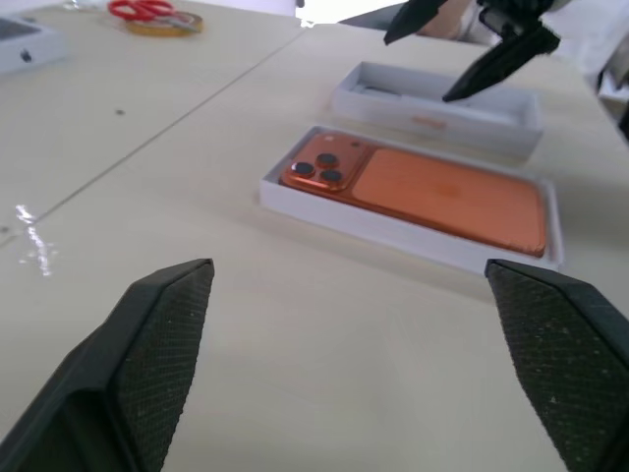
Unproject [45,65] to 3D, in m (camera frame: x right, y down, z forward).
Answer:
(-0.288, -0.189, 0.416)

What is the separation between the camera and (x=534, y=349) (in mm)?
81

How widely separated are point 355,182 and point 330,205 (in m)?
0.03

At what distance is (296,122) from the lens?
34.7 centimetres

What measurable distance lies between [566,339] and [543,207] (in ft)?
0.66

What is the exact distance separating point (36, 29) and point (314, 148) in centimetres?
37.5

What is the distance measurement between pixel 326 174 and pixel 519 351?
170mm

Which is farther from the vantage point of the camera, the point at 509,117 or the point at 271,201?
the point at 509,117

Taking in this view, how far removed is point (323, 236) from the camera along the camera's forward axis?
0.763 feet

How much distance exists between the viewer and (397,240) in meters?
0.22

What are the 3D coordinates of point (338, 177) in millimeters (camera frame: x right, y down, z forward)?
(16, -38, 239)

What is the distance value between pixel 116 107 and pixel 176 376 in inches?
13.33

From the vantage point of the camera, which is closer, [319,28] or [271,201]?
[271,201]

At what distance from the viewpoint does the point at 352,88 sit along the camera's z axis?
40.8 centimetres

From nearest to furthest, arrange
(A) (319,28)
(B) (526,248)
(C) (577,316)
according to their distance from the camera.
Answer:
(C) (577,316) → (B) (526,248) → (A) (319,28)

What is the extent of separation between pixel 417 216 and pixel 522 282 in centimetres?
13.9

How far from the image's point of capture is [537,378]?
0.08 metres

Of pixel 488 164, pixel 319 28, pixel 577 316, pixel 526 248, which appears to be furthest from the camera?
pixel 319 28

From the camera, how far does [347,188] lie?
23.7cm

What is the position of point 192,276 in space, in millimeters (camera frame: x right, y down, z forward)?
(-27, 8, 87)

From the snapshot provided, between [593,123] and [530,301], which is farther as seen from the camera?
[593,123]

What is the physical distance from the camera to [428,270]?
0.22m

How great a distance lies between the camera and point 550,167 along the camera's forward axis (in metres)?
0.32
